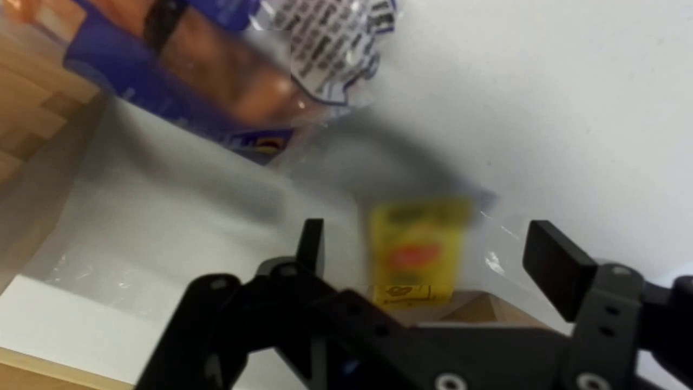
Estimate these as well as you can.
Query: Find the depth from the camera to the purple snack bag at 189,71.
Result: 10.0 centimetres
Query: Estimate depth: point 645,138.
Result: 14.9 centimetres
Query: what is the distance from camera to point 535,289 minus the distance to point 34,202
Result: 8.2 centimetres
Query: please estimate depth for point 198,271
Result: 19.8 centimetres
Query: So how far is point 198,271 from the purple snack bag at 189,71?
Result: 12.4 centimetres
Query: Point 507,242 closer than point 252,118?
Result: nope
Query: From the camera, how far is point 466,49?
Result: 12.8 centimetres
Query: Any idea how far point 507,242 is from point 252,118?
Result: 13.3 centimetres
